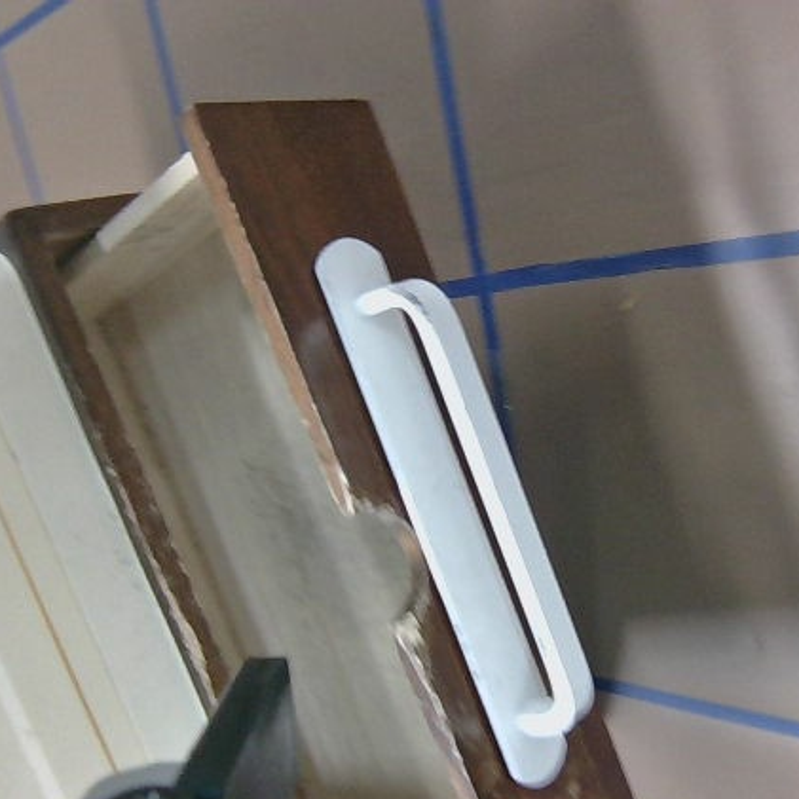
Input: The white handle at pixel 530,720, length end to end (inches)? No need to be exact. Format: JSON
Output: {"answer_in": 7}
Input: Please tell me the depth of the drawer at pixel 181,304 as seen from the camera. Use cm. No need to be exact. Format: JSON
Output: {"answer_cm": 37}
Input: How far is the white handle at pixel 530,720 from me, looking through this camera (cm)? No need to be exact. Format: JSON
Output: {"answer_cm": 30}
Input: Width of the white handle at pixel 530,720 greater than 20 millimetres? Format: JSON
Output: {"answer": true}
